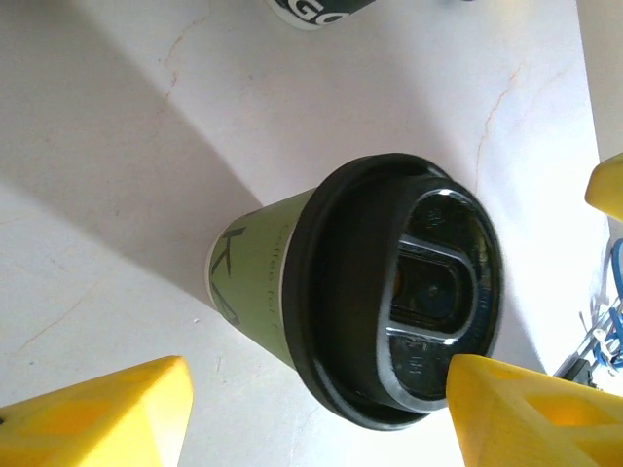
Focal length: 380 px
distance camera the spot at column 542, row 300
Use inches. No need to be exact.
16
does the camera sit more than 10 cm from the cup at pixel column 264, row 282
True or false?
True.
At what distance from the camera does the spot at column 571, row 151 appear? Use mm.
469
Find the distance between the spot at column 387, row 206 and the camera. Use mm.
103
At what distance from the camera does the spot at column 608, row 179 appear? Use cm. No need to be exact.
14
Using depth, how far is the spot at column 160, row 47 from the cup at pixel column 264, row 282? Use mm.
136
